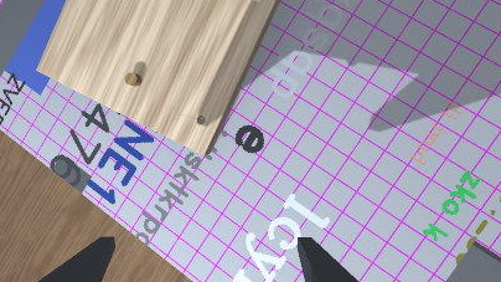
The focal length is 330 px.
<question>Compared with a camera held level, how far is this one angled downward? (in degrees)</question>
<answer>82 deg</answer>
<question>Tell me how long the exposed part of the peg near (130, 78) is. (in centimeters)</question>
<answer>0.7 centimetres</answer>
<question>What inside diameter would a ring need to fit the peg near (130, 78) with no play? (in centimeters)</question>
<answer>0.8 centimetres</answer>
